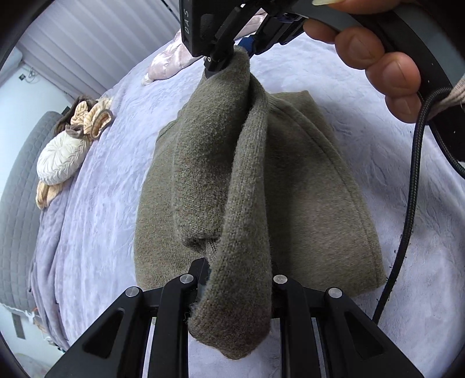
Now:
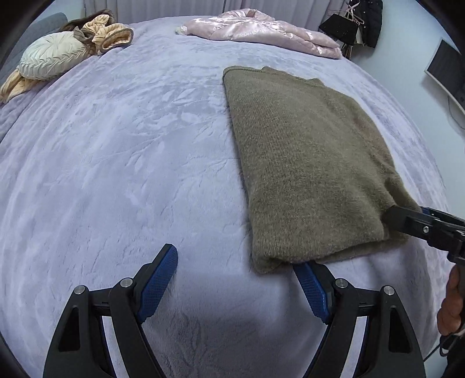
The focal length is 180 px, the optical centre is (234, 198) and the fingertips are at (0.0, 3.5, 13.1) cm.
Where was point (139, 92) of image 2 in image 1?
[122, 186]
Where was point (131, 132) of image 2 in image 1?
[124, 227]
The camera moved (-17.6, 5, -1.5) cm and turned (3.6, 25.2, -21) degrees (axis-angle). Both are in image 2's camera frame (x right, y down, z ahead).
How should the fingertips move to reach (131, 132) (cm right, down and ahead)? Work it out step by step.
Same point in image 1: (124, 227)
Lens distortion: too large to triangulate
Depth by eye ≈ 17.6 cm
Right of the camera ≈ -12.2 cm
Down from the camera ≈ -7.9 cm
Offset = (right, down, depth) − fingertips = (-12.2, -7.9, 17.6) − (0.0, 3.5, 13.1) = (-12.2, -11.4, 4.5) cm
Would closing now pinch that exact spot? no
